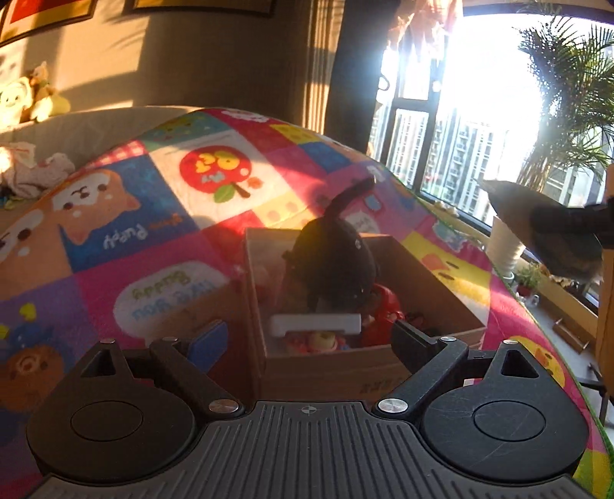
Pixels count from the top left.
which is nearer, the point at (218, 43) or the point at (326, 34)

The point at (326, 34) is closer to the camera.

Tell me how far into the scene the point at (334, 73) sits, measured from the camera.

1.011 m.

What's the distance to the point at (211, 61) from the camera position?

1.066 m from the camera.

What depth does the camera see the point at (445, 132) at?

Around 2.520 m.

